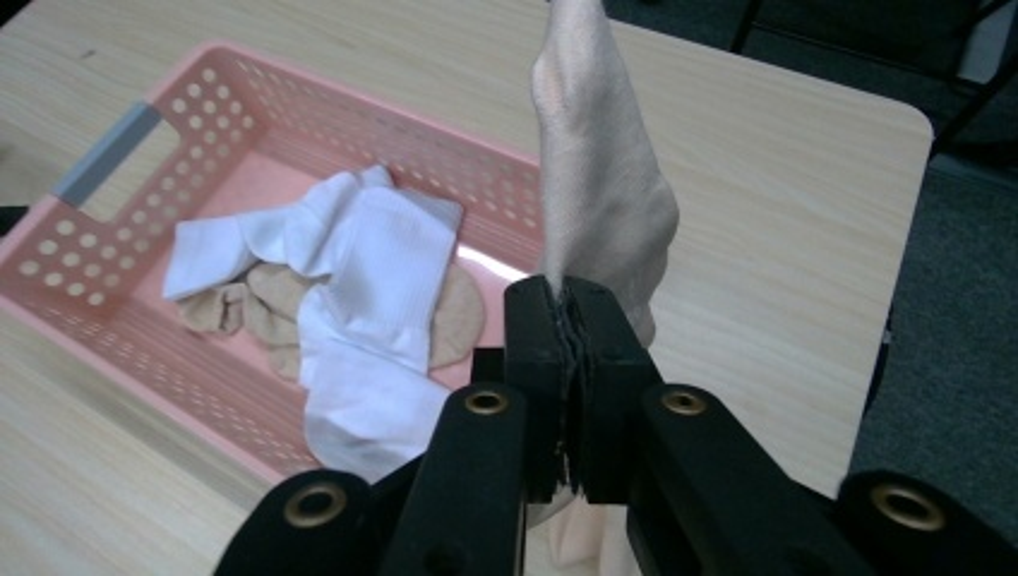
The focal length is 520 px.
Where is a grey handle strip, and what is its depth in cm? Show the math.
Location: (114, 150)
Opposite edges: (63, 201), (152, 106)
Size in the image = sqrt((152 - 63)^2 + (201 - 106)^2) = 130 px
True size ≈ 7.9 cm
Distance from the camera = focal length * true size / size in the image = 520 * 7.9 / 130 = 31.6 cm
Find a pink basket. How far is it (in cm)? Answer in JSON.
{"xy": [181, 90], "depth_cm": 34.8}
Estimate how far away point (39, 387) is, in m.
0.351
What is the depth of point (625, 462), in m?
0.078
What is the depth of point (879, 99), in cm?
39.5
